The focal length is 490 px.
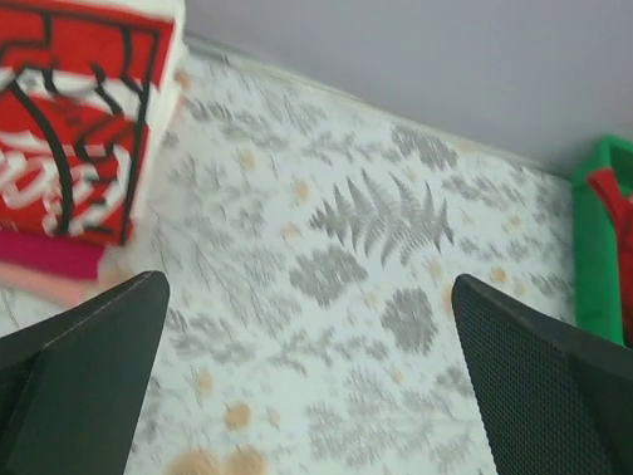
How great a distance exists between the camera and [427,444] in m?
0.433

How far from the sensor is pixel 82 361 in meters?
0.096

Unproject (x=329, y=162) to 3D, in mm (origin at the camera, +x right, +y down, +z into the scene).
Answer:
(13, -74, 489)

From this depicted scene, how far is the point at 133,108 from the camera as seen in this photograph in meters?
0.349

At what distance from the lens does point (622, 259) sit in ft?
1.621

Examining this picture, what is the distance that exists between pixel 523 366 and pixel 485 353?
21mm

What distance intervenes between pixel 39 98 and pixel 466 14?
341 millimetres

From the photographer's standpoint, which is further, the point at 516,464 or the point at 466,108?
the point at 466,108

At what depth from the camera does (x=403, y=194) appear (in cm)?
50.4

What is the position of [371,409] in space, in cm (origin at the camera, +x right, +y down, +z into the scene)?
(4.7, 14.7, 42.7)

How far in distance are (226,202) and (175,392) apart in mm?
166

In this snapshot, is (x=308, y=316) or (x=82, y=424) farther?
(x=308, y=316)

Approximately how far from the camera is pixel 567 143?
0.551 metres

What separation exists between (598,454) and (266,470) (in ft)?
1.165

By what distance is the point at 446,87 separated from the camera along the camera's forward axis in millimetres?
494

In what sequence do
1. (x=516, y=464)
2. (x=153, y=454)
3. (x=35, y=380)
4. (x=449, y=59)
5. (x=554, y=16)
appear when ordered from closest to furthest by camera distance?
1. (x=35, y=380)
2. (x=516, y=464)
3. (x=153, y=454)
4. (x=554, y=16)
5. (x=449, y=59)

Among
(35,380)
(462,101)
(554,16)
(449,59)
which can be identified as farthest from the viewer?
(462,101)

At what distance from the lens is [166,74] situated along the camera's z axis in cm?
36.3

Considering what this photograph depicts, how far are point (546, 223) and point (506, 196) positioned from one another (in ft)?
0.183

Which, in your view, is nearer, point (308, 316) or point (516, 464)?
point (516, 464)

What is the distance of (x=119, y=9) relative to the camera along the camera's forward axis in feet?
1.184

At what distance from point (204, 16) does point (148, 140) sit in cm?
17.6

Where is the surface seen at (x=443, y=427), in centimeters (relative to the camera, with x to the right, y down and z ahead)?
(11.3, 16.9, 44.2)
